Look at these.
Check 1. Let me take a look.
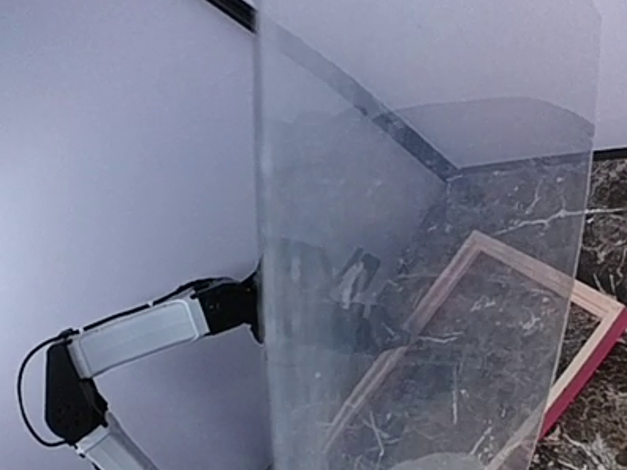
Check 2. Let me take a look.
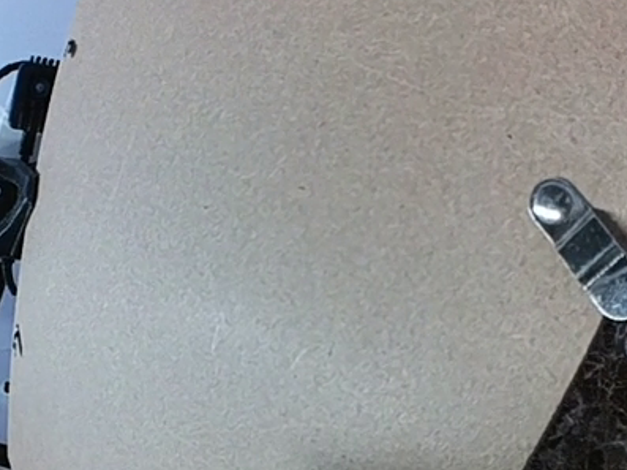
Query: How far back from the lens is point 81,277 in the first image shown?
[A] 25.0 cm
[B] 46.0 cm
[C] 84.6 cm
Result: [C]
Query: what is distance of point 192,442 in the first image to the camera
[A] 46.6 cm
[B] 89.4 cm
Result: [B]
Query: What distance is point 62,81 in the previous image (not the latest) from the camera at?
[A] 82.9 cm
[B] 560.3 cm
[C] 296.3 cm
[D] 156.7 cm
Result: [A]
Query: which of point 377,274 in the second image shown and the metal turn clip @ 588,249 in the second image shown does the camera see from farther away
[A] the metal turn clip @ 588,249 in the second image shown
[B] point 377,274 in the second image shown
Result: [B]
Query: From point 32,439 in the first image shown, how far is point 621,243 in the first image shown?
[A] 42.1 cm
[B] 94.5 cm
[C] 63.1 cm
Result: [B]
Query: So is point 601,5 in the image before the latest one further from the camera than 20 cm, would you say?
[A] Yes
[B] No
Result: [A]
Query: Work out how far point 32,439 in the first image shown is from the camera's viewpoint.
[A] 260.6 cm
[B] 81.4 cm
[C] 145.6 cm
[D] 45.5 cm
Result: [B]
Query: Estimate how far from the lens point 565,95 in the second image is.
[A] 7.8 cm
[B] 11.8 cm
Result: [A]
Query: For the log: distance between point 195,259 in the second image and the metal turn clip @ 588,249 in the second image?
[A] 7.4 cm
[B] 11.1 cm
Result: [B]
